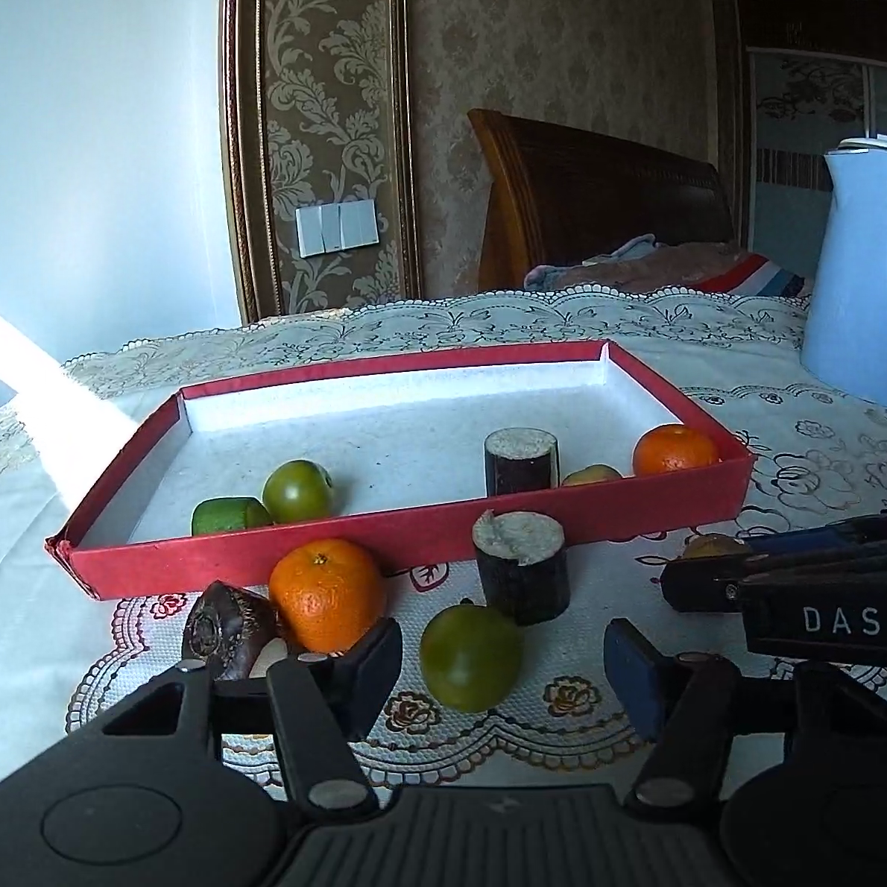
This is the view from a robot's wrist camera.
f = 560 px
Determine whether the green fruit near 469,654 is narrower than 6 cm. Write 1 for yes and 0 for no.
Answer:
1
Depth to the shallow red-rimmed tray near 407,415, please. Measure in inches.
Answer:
14.2 in
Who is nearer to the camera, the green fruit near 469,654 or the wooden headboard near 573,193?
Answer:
The green fruit
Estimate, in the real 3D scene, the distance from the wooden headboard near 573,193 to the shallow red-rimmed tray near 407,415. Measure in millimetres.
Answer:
1247 mm
